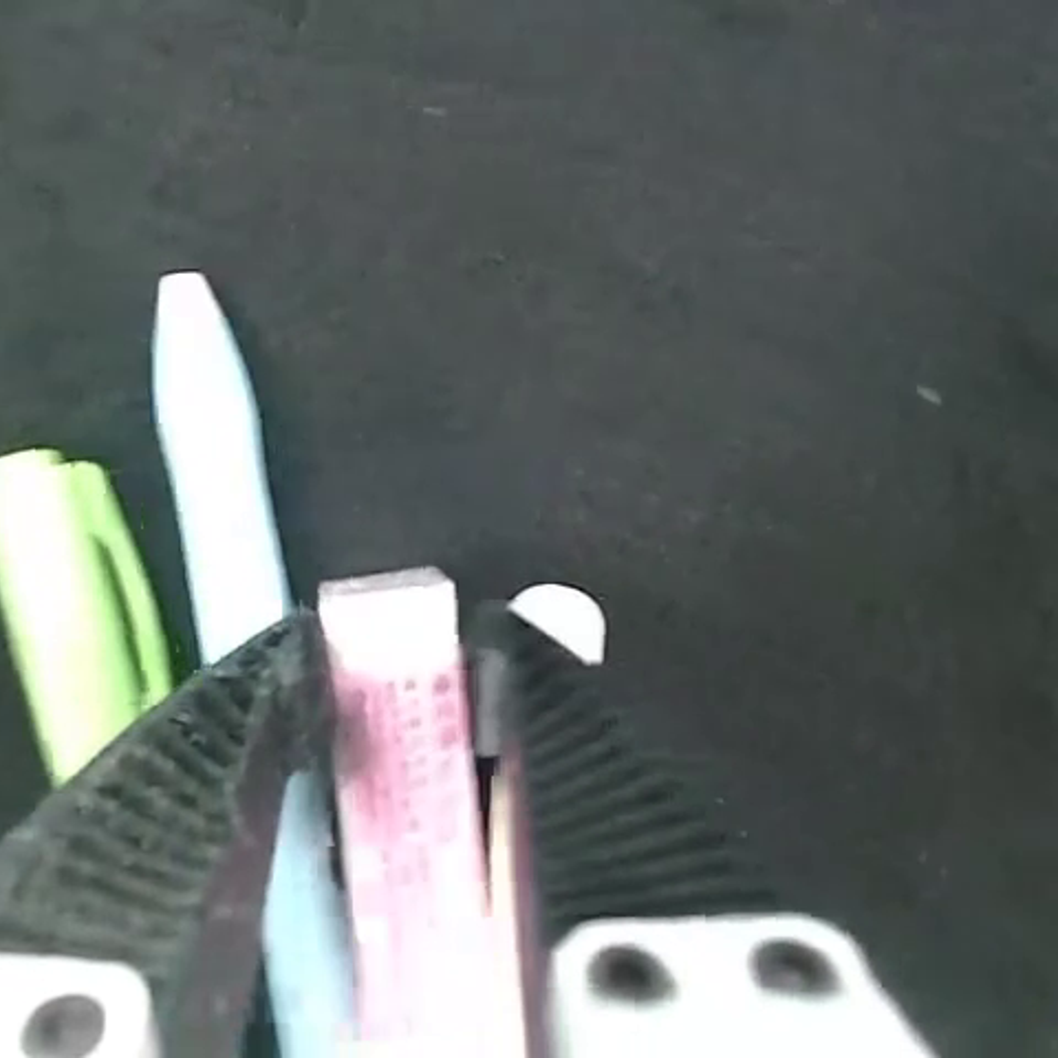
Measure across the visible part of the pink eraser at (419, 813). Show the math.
Physical size ≈ 1.7 cm
Opposite edges: (340, 821), (476, 808)
Apparent size = √((476 - 340)² + (821 - 808)²) = 137 px
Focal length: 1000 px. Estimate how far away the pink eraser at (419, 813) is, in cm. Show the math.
Distance = focal length · physical size / apparent size = 1000 · 1.7 / 137 = 12.4 cm
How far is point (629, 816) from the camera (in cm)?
9.5
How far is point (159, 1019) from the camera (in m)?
0.074
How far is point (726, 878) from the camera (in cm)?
8.8
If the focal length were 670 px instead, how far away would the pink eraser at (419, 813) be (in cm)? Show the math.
Distance = focal length · physical size / apparent size = 670 · 1.7 / 137 = 8.3 cm
